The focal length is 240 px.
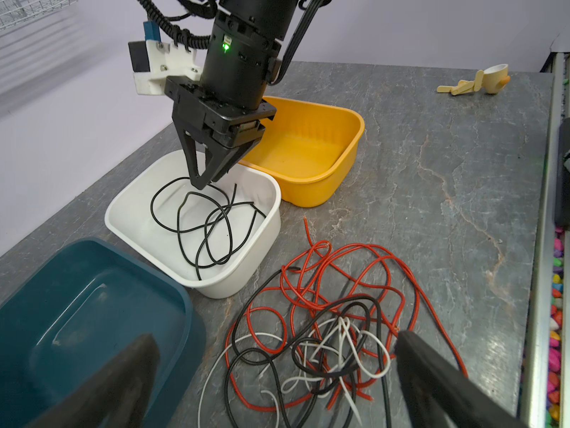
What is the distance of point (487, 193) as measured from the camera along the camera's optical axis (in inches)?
12.72

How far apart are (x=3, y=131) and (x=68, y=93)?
12.6 cm

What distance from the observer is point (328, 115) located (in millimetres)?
397

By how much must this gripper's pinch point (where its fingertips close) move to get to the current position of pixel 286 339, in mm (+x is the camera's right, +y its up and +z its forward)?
(7, -71, 156)

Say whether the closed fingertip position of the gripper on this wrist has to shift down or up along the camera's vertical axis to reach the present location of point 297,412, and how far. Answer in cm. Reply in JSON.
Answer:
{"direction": "down", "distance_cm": 11.7}

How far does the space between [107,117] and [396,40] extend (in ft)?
2.22

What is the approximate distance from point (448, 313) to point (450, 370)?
0.696 ft

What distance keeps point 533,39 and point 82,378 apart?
2.880ft

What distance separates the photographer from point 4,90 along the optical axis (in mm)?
387

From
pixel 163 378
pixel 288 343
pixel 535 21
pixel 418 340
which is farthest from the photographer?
pixel 535 21

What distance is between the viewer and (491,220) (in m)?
0.30

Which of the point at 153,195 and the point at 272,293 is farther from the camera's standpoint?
the point at 153,195

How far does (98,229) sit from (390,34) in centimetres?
71.6

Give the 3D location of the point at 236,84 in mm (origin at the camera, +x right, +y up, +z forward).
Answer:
(-41, 101, 197)

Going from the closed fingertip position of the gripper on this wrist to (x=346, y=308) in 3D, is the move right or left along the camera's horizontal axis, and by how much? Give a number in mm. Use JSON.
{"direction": "right", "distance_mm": 66}

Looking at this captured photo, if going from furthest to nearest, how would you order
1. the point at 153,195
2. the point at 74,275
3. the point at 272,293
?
the point at 153,195 → the point at 74,275 → the point at 272,293

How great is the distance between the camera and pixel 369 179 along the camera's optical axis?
37.1 cm

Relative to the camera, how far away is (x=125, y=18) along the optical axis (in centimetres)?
49.8

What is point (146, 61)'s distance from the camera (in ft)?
0.72

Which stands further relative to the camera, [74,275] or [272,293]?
[74,275]

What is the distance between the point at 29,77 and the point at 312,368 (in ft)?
2.10

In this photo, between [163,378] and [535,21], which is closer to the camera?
[163,378]

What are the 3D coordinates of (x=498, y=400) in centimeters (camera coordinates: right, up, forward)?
(17.2, -14.1, 20.6)

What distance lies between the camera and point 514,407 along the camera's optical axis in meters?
0.20

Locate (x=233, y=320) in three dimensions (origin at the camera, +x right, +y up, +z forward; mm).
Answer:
(-61, -115, 278)

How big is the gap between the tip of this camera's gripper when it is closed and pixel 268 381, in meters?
0.18

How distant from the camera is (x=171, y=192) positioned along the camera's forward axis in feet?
1.35
